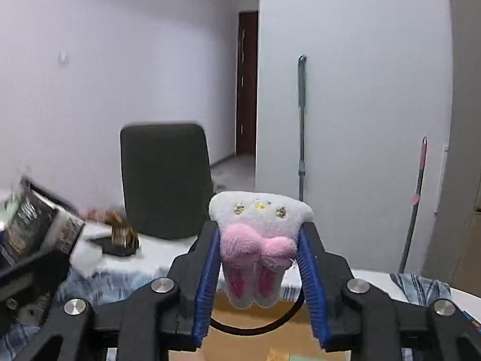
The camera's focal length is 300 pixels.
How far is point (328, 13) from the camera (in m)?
1.261
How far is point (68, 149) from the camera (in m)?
1.720
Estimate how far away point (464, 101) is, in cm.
95.1
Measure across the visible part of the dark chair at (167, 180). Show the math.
Physical span ≈ 38.4 cm
Endpoints: (122, 183), (211, 179)
Span in pixels = √((211 − 122)² + (183 − 179)²) = 89 px
